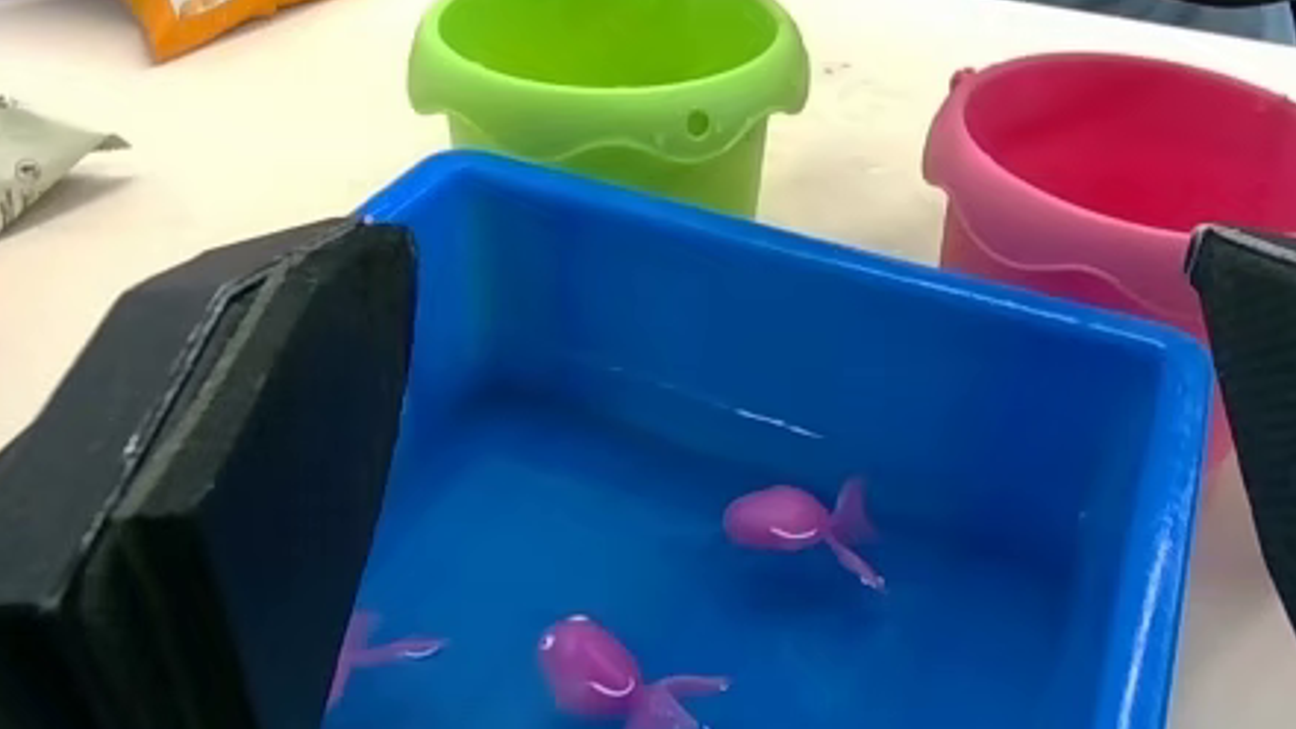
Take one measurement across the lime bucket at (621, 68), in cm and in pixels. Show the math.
Real size: about 11.6 cm
Opposite edges: (423, 19), (794, 111)
Size in the image = sqrt((794 - 423)^2 + (111 - 19)^2) = 382 px
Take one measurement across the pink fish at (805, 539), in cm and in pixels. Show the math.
Real size: about 3.5 cm
Opposite edges: (743, 544), (875, 534)
Size in the image = sqrt((875 - 743)^2 + (544 - 534)^2) = 132 px
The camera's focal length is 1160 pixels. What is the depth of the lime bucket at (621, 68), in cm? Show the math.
Depth = focal length * real size / size in the image = 1160 * 11.6 / 382 = 35.2 cm
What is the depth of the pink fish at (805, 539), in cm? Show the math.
Depth = focal length * real size / size in the image = 1160 * 3.5 / 132 = 30.8 cm
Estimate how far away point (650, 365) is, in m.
0.322
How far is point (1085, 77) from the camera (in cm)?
36.9
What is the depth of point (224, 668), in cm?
6.3
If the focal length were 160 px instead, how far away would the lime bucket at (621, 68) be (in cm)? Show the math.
Depth = focal length * real size / size in the image = 160 * 11.6 / 382 = 4.9 cm
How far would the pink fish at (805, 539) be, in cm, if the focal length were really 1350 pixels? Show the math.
Depth = focal length * real size / size in the image = 1350 * 3.5 / 132 = 35.8 cm
